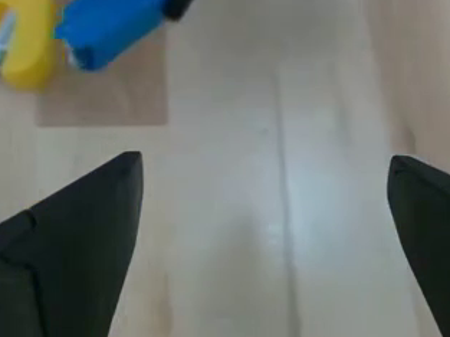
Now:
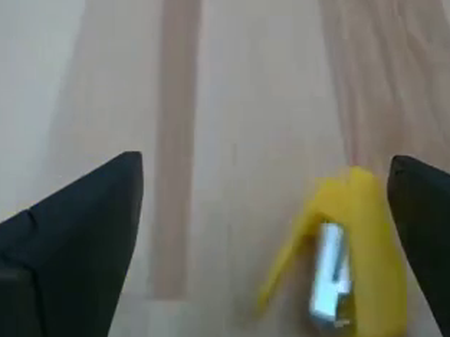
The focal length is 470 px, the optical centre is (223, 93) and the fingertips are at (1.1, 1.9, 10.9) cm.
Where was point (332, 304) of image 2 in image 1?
out of view
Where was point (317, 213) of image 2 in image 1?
[0, 2]
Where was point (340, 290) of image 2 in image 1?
[3, 48]
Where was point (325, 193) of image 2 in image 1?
out of view
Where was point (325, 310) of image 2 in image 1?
out of view
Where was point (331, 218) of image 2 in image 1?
[9, 6]
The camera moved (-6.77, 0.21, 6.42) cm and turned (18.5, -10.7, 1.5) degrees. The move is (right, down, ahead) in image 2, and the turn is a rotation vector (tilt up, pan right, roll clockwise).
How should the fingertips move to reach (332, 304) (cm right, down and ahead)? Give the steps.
In image 1: out of view, so can't triangulate
Depth by eye ≈ 9.9 cm
Right of the camera = (x - centre x) · depth / focal length = (332 - 223) · 9.9 / 470 = 2.3 cm
Down from the camera = (y - centre y) · depth / focal length = (304 - 93) · 9.9 / 470 = 4.4 cm
From the fingertips = (right, down, depth) - fingertips = (2.3, 4.4, 9.9) - (1.1, 1.9, 10.9) = (1.2, 2.5, -1.0) cm
Would the fingertips close on that exact spot? no
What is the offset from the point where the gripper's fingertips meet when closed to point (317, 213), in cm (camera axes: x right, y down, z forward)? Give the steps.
In image 1: (0, 2)
Lens distortion: small
Without the rotation = (0, 2) rotated by (-18.5, 10.7, -1.5) degrees = (101, 161)
Disparity in x = 101 - 317 = -216 px
Pixels from centre = 101 - 223 = -122 px
Depth = (focal length · move right - pixels from centre · move ahead) / disparity = (470 · (-6.77) - (-122) · 6.42) / (-216) = (-3181.9 - (-783.24)) / (-216) = -2398.66 / (-216) = 11.1 cm
Right of the camera = (x - centre x) · depth / focal length = (317 - 223) · 11.1 / 470 = 2.2 cm
Down from the camera = (y - centre y) · depth / focal length = (213 - 93) · 11.1 / 470 = 2.8 cm
From the fingertips = (right, down, depth) - fingertips = (2.2, 2.8, 11.1) - (1.1, 1.9, 10.9) = (1.1, 0.9, 0.2) cm
Would the fingertips close on that exact spot? maybe
